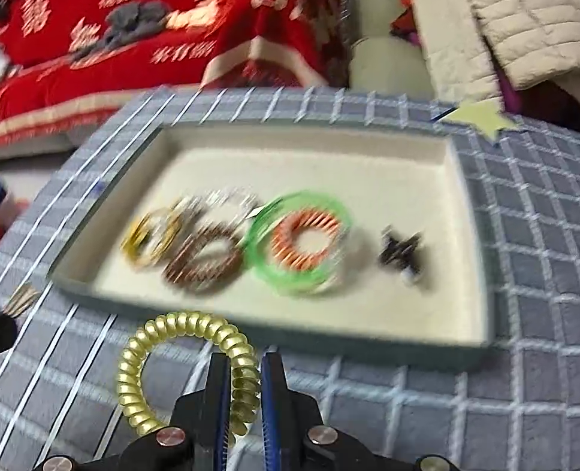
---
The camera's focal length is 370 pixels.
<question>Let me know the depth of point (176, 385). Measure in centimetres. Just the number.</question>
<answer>19.8</answer>
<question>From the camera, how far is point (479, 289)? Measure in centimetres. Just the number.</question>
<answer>19.8</answer>
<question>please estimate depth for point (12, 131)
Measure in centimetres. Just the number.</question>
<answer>119.4</answer>
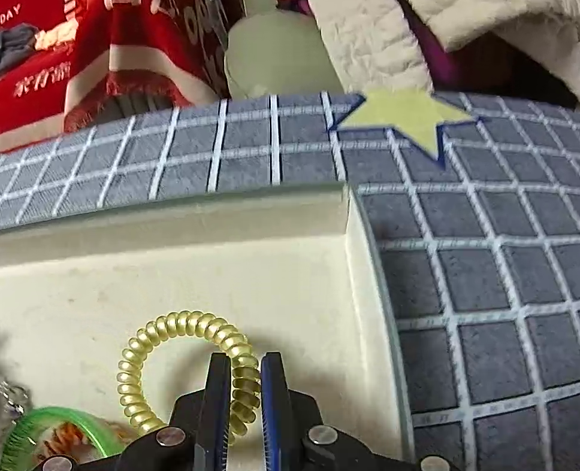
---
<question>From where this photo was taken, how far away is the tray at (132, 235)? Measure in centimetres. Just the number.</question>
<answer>17.9</answer>
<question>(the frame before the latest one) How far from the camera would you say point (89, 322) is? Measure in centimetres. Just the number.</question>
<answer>23.4</answer>
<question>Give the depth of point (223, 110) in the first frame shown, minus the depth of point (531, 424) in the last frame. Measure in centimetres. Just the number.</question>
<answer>32.2</answer>
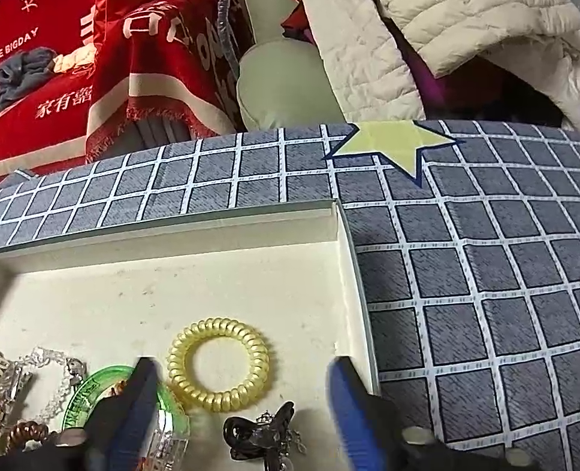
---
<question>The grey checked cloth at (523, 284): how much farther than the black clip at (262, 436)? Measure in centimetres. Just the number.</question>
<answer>6.3</answer>
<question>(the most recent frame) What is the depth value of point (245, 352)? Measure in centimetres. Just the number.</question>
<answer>19.3</answer>
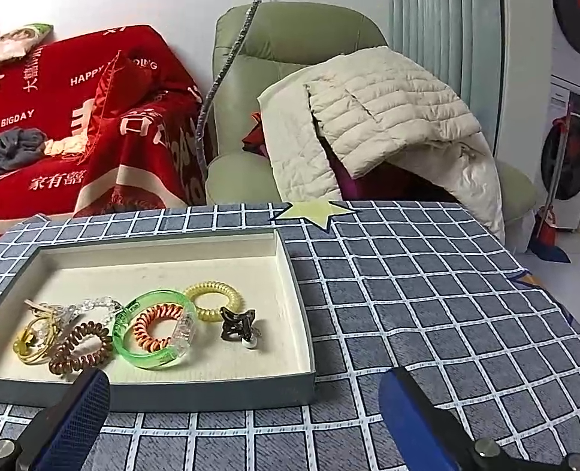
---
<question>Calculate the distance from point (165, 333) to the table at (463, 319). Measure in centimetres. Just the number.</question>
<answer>27.9</answer>
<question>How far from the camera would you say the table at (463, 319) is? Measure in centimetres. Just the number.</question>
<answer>32.6</answer>
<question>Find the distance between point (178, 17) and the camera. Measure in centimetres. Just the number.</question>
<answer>152.8</answer>
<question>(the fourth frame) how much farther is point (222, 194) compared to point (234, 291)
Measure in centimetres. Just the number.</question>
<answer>43.8</answer>
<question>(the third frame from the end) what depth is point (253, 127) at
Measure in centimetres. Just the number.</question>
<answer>25.7</answer>
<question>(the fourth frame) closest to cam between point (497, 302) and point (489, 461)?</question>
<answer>point (489, 461)</answer>
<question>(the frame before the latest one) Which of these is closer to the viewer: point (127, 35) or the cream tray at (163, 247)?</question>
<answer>cream tray at (163, 247)</answer>
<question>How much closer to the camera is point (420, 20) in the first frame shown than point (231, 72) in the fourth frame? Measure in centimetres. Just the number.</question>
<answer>56.3</answer>
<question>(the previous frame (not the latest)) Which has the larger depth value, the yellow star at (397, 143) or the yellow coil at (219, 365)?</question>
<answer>yellow star</answer>
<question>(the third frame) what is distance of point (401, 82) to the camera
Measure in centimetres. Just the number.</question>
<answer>47.2</answer>
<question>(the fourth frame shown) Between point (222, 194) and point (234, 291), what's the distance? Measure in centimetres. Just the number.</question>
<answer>46.9</answer>
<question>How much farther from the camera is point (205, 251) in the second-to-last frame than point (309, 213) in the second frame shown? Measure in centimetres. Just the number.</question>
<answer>7.0</answer>
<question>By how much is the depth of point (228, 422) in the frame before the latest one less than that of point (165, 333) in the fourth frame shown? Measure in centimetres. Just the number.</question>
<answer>15.1</answer>
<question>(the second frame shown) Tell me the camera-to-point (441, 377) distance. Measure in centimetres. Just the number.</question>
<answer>13.6</answer>
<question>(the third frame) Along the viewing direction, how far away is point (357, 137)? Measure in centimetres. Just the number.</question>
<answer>32.2</answer>
